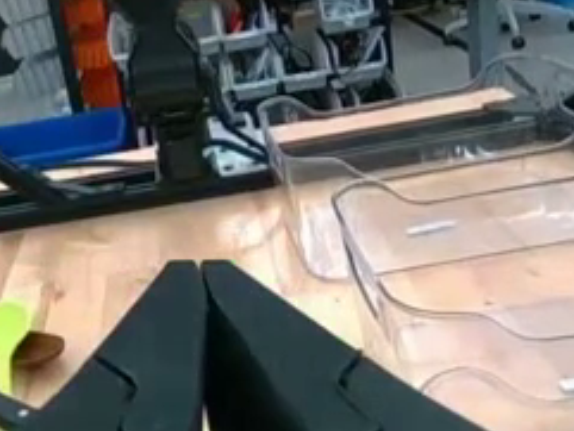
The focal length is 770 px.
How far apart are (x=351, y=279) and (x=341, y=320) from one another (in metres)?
0.054

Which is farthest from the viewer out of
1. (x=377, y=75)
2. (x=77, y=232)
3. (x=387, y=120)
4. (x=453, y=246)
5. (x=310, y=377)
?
(x=377, y=75)

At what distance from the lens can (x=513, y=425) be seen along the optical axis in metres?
0.462

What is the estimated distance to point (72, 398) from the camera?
65mm

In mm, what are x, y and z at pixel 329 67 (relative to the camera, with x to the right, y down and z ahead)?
(121, -454, 2413)

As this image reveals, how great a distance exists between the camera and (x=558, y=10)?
4026 mm

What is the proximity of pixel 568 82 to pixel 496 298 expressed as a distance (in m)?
0.300

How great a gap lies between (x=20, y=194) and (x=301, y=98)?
174.3 cm

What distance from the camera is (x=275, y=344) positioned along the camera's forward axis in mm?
80

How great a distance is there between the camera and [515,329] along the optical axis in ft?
1.781

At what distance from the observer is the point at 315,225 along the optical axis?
2.305ft

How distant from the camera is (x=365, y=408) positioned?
68 millimetres

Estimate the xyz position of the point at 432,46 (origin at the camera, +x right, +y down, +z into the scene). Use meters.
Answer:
(0.680, -0.827, 3.916)

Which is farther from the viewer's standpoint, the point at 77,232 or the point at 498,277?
the point at 77,232

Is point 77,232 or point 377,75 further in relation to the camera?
point 377,75

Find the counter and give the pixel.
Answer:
(141,263)

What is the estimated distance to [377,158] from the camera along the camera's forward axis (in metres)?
0.809

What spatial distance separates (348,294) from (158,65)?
0.288m
